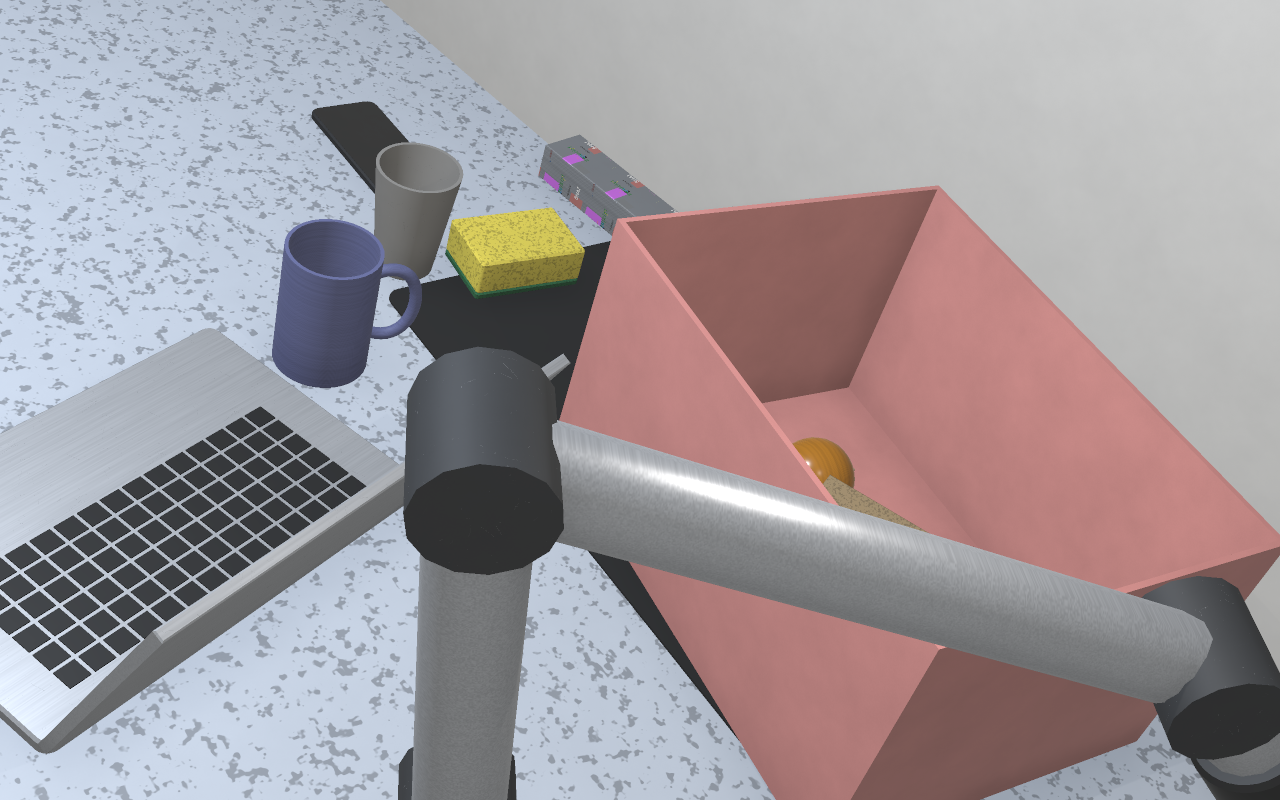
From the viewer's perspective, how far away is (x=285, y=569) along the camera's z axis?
2.901 feet

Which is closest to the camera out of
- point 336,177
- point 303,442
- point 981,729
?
point 981,729

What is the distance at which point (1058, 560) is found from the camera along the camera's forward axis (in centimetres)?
116.5

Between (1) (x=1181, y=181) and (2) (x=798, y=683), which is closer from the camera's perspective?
(2) (x=798, y=683)

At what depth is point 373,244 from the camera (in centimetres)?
117.9

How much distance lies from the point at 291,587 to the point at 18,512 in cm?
18.7

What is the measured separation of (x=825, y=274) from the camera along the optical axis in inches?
48.36

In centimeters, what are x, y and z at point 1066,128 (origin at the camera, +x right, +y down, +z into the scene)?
(42.4, -27.0, 150.8)

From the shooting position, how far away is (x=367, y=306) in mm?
1167

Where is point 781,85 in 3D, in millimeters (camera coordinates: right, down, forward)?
(164, -365, 1760)

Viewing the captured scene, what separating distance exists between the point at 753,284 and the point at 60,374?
0.532 metres

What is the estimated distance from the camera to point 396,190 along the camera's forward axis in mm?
1254

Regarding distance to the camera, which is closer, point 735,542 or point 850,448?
point 735,542

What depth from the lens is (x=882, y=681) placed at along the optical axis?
0.890 metres

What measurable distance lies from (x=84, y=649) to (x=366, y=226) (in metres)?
0.530

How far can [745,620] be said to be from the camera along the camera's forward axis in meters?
1.010

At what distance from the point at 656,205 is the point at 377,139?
0.910 feet
